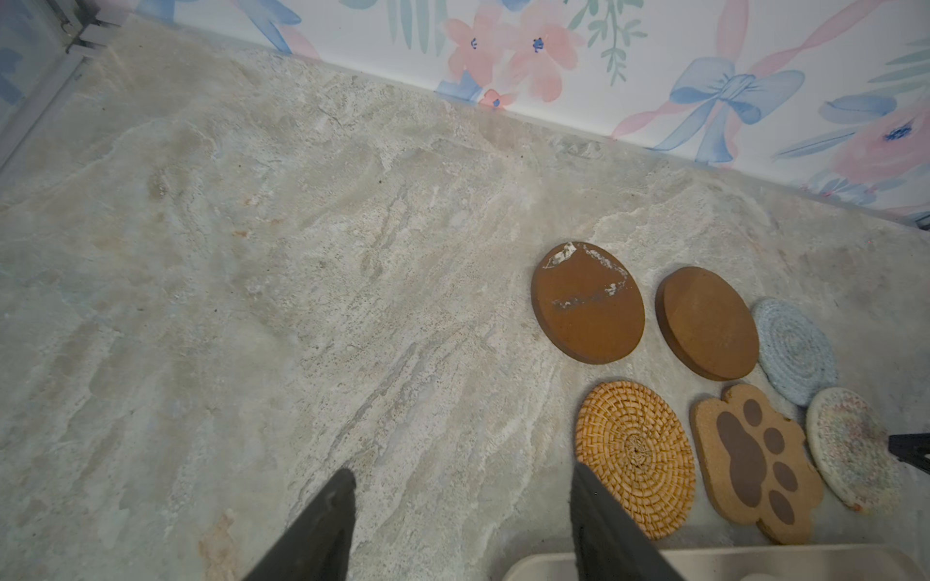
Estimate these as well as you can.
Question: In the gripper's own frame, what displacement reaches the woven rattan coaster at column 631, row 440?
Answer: right 14.2 cm, then down 12.5 cm, then forward 12.3 cm

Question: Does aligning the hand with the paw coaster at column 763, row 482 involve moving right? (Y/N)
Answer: Y

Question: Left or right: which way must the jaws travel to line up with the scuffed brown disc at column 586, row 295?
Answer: right

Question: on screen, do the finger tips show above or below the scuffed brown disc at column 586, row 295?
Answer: below

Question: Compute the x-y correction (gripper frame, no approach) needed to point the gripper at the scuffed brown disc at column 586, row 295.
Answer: right 11.9 cm, then down 4.2 cm

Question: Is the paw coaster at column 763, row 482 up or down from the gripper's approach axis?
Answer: down

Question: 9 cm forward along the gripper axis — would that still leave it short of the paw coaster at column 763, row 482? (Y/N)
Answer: Y

